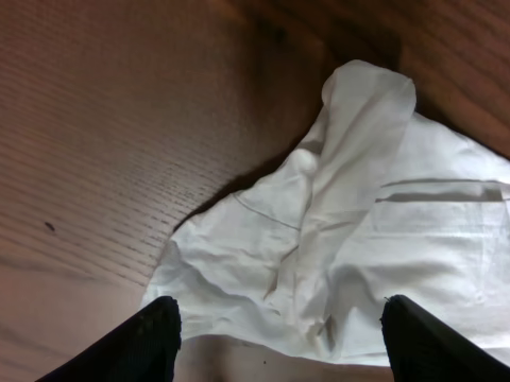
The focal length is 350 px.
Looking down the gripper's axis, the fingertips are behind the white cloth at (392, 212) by 11.3 cm.
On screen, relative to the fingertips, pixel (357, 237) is higher.
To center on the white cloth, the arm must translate right.
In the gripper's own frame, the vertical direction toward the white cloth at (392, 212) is down.
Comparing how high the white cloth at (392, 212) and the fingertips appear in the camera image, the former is higher.
